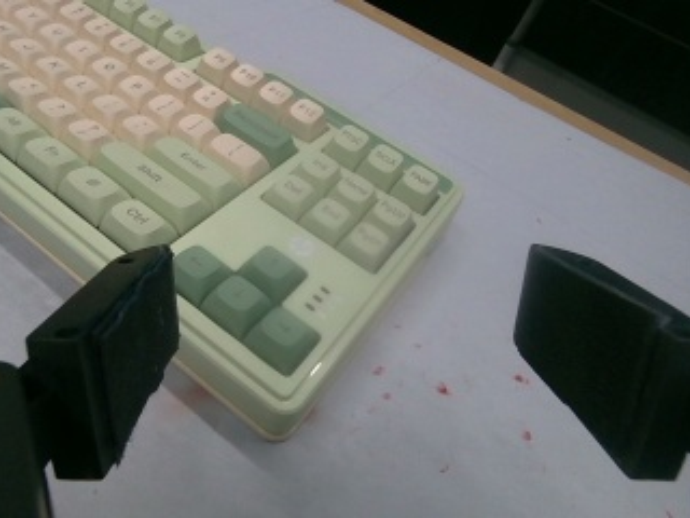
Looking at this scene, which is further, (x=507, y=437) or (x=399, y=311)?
(x=399, y=311)

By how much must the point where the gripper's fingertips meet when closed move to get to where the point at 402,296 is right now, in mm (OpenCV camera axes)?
(26, 11, 106)

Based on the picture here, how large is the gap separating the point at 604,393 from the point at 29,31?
279mm

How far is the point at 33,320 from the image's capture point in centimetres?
15.5

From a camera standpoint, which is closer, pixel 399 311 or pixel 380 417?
pixel 380 417

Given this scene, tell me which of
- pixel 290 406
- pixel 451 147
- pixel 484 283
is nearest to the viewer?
pixel 290 406

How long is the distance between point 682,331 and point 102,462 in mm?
86

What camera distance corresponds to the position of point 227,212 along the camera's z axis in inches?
7.28

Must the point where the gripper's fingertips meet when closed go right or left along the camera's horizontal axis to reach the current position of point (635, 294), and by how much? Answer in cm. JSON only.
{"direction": "right", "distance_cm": 4.5}

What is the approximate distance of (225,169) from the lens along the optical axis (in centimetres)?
19.8

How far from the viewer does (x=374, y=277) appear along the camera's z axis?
0.186m

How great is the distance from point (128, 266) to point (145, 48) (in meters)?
0.191

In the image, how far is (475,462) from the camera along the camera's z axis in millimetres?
175

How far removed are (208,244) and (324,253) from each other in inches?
1.78

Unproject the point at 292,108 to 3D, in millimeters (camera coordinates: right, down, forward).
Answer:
(-26, -73, 226)

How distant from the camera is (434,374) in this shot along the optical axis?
0.644ft

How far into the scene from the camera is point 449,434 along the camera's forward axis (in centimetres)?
18.0

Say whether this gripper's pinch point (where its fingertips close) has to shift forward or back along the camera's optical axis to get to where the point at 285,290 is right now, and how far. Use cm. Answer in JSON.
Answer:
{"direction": "forward", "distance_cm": 5.4}

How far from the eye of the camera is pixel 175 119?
20.7 cm

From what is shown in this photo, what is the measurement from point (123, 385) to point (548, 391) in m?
0.189

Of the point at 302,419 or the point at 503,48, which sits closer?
the point at 302,419

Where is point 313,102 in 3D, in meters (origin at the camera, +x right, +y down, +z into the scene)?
(-0.017, -0.085, 0.253)

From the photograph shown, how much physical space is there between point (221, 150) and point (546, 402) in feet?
0.577

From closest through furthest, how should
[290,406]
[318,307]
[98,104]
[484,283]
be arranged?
[290,406], [318,307], [98,104], [484,283]

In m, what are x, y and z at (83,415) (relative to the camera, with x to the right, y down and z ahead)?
(-0.037, 0.022, 0.063)

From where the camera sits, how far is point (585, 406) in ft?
0.273

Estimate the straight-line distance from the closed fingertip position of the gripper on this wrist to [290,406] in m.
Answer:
0.054
